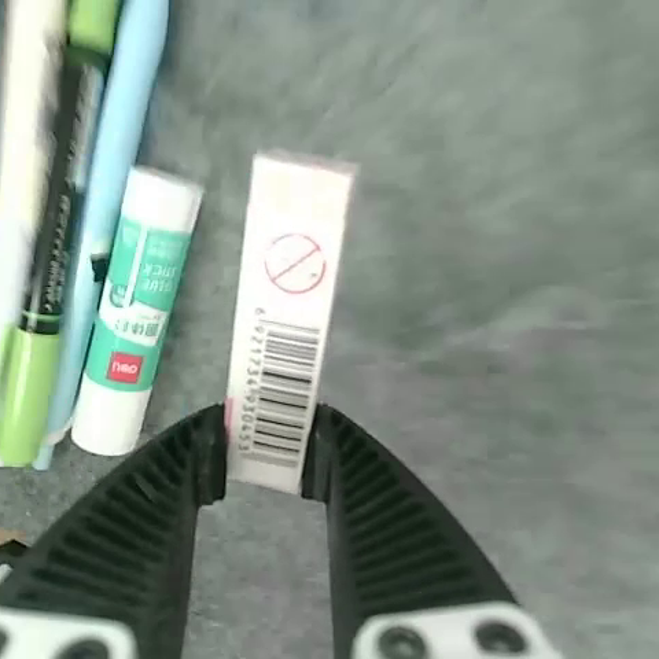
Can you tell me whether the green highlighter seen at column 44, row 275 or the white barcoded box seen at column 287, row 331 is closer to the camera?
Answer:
the white barcoded box
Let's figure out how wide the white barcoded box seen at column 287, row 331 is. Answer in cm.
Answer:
1.8 centimetres
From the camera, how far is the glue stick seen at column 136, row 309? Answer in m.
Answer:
0.175 metres
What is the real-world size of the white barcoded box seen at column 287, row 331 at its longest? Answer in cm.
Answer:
6.7 centimetres
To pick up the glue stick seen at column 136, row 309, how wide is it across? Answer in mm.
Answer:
19 millimetres
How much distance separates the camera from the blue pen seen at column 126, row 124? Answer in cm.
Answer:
16.9 centimetres
